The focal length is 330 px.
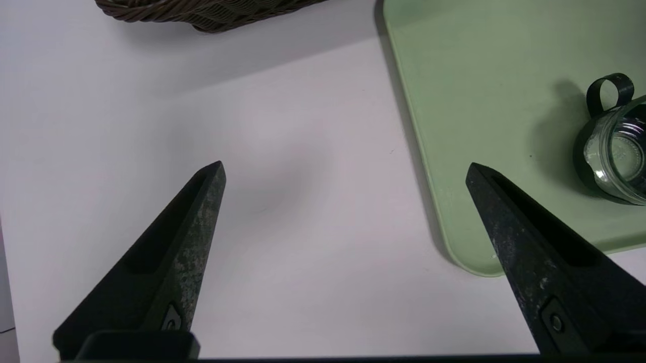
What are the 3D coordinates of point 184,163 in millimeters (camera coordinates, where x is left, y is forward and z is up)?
(134, 316, 20)

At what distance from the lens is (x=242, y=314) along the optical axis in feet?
0.972

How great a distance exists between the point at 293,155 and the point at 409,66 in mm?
131

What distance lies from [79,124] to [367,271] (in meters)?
0.329

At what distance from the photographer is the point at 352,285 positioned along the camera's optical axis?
0.931 feet

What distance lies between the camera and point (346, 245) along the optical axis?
287mm

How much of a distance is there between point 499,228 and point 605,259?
0.028m

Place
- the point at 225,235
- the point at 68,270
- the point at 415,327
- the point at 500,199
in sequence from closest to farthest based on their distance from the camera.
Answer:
1. the point at 500,199
2. the point at 415,327
3. the point at 225,235
4. the point at 68,270

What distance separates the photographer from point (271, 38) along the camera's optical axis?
0.313 m

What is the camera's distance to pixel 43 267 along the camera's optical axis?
330mm

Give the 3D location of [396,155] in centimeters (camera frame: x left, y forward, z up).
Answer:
(-6.6, 28.7, 2.5)

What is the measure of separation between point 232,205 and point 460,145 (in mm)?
211

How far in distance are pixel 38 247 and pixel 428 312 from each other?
1.279 ft

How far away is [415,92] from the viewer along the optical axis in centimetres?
28.7

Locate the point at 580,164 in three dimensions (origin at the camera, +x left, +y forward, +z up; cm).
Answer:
(-19.5, 24.3, 1.4)

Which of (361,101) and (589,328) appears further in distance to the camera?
(361,101)

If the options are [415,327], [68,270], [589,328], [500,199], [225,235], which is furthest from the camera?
[68,270]

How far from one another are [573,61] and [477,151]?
0.358 ft

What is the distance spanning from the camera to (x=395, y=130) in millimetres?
289

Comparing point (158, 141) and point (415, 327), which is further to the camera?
point (158, 141)

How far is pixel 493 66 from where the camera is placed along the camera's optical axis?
0.279m

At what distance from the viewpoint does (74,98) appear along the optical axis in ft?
1.119

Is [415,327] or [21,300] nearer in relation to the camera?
[415,327]
